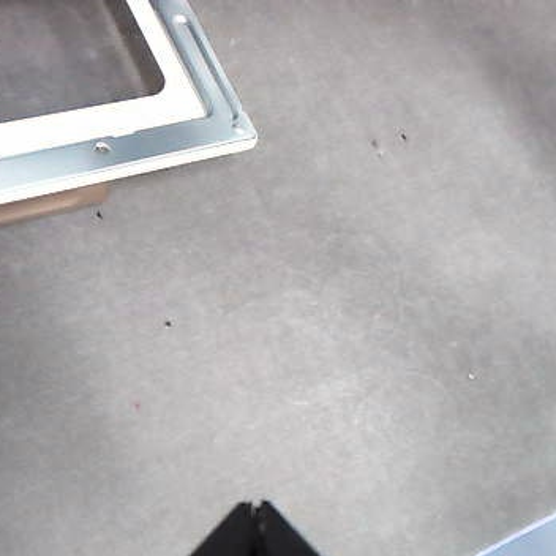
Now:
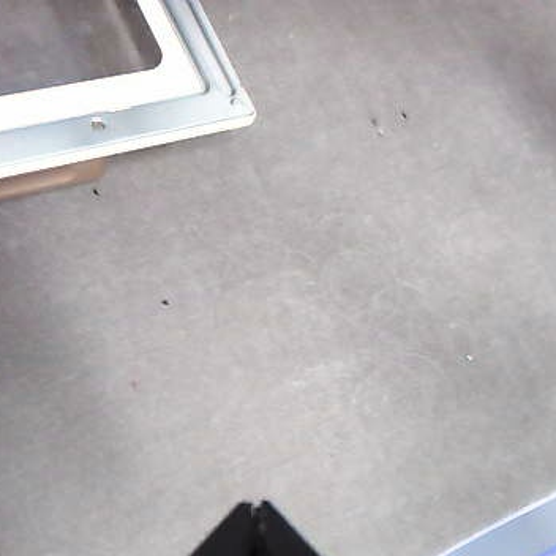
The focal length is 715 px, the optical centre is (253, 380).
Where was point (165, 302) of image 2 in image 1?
[167, 323]
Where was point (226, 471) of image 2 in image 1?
[229, 492]
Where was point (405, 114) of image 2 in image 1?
[404, 136]
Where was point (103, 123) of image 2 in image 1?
[107, 148]
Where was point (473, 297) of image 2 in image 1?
[473, 316]
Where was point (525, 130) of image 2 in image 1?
[523, 150]
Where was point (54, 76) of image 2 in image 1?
[58, 102]
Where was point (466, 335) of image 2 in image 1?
[468, 354]
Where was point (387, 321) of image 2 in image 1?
[389, 340]
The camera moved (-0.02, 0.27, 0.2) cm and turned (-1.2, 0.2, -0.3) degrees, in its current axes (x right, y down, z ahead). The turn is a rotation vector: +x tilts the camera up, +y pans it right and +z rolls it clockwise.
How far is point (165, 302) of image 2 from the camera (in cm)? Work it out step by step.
Same point in image 1: (167, 323)
Lens distortion: small
Without the rotation = (167, 323) rotated by (1.2, -0.2, 0.3) degrees = (165, 307)
Disparity in y = 307 − 302 = 5 px, too small to triangulate
Depth ≈ 38.2 cm
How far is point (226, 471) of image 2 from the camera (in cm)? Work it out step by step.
Same point in image 1: (229, 492)
Lens distortion: small
Without the rotation = (229, 492) rotated by (1.2, -0.2, 0.3) degrees = (226, 477)
Disparity in y = 477 − 471 = 6 px, too small to triangulate
Depth ≈ 36.2 cm
